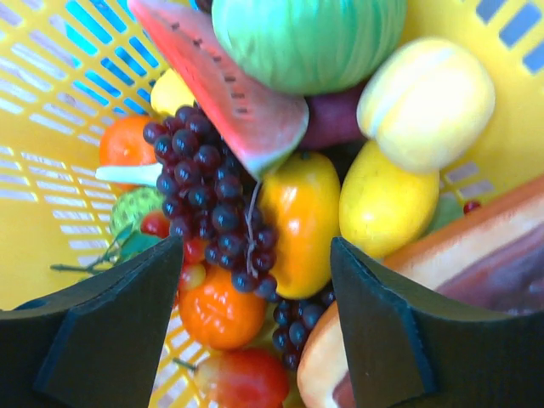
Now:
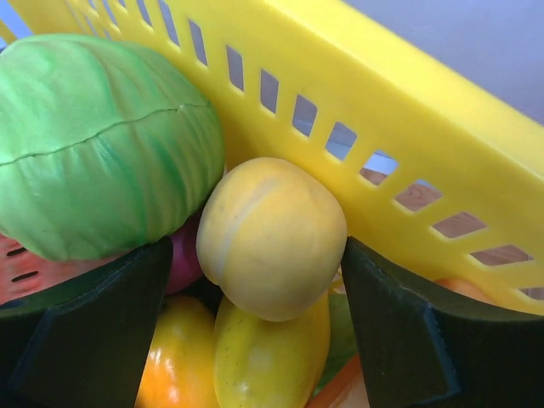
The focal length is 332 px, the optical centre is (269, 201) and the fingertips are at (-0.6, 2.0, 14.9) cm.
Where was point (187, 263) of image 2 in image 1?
[335, 125]
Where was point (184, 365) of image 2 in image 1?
[310, 204]
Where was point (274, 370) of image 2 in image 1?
[397, 209]
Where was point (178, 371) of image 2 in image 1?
[304, 207]
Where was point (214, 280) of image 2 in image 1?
[370, 131]
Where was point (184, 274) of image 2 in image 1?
[333, 132]
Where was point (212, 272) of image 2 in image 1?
[372, 123]
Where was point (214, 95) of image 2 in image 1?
out of view
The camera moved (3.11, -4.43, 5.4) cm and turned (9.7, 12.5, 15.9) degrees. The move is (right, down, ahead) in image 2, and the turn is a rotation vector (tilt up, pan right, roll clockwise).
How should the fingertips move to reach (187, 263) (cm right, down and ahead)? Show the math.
Match in image 1: (335, 125)
Lens distortion: small
Corrected for the turn = (335, 125) rotated by (-9.7, -12.5, -15.9) degrees = (247, 178)
Disparity in y = 178 - 263 = -85 px
Pixels from centre = 178 - 201 = -23 px
Depth = (focal length · move down - pixels from centre · move ahead) / disparity = (332 · (-4.43) - (-23) · 5.4) / (-85) = (-1470.76 - (-124.2)) / (-85) = -1346.56 / (-85) = 15.8 cm
Right of the camera = (x - centre x) · depth / focal length = (187 - 269) · 15.8 / 332 = -3.9 cm
Down from the camera = (y - centre y) · depth / focal length = (263 - 201) · 15.8 / 332 = 3.0 cm
From the fingertips = (right, down, depth) - fingertips = (-3.9, 3.0, 15.8) - (-0.6, 2.0, 14.9) = (-3.3, 1.0, 0.9) cm
Would the fingertips close on that exact spot? maybe
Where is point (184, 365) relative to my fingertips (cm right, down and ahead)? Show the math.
Match in image 1: (310, 204)
Lens distortion: small
Corrected for the turn = (310, 204) rotated by (-9.7, -12.5, -15.9) degrees = (245, 259)
Disparity in y = 259 - 365 = -106 px
Pixels from centre = 259 - 201 = 58 px
Depth = (focal length · move down - pixels from centre · move ahead) / disparity = (332 · (-4.43) - 58 · 5.4) / (-106) = (-1470.76 - 313.2) / (-106) = -1783.96 / (-106) = 16.8 cm
Right of the camera = (x - centre x) · depth / focal length = (184 - 269) · 16.8 / 332 = -4.3 cm
Down from the camera = (y - centre y) · depth / focal length = (365 - 201) · 16.8 / 332 = 8.3 cm
From the fingertips = (right, down, depth) - fingertips = (-4.3, 8.3, 16.8) - (-0.6, 2.0, 14.9) = (-3.7, 6.3, 1.9) cm
Would the fingertips close on that exact spot? no
